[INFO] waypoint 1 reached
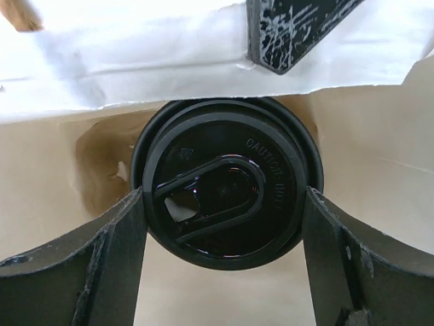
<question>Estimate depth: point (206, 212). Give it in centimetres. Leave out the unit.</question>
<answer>15</answer>
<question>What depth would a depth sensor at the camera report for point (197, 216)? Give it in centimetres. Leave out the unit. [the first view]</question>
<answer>15</answer>
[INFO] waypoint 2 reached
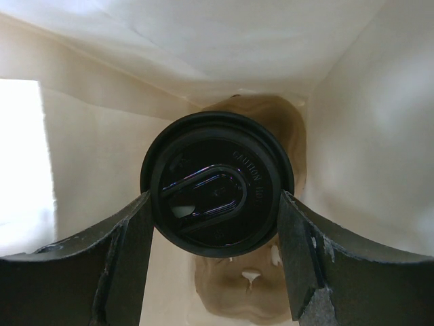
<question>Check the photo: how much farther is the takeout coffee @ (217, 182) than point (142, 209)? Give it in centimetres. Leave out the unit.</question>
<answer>3</answer>
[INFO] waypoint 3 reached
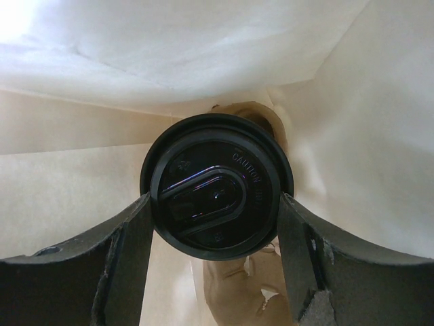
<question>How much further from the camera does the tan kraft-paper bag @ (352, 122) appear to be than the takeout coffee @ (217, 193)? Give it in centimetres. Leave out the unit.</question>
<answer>7</answer>
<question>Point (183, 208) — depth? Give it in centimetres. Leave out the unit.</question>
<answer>14</answer>
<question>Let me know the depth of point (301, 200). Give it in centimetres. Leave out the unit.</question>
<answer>25</answer>
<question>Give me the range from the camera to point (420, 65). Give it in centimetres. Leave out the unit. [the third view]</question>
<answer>18</answer>
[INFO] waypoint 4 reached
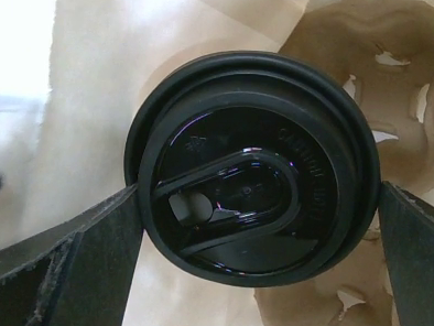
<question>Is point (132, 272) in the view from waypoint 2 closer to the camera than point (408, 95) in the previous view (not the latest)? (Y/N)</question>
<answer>Y</answer>
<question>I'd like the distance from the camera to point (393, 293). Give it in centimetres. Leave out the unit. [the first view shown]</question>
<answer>6</answer>
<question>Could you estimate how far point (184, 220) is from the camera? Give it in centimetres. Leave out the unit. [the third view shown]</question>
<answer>14</answer>
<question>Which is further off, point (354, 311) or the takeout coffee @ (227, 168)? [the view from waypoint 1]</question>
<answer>takeout coffee @ (227, 168)</answer>
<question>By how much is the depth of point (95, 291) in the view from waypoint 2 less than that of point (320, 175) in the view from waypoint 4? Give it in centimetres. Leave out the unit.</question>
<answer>7</answer>
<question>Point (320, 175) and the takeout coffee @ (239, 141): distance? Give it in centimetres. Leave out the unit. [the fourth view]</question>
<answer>3</answer>
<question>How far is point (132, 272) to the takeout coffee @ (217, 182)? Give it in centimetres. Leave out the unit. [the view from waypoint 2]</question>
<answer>6</answer>
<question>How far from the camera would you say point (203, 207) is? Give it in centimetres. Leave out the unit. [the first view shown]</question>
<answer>15</answer>
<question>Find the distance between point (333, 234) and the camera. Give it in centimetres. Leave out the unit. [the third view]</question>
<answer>9</answer>
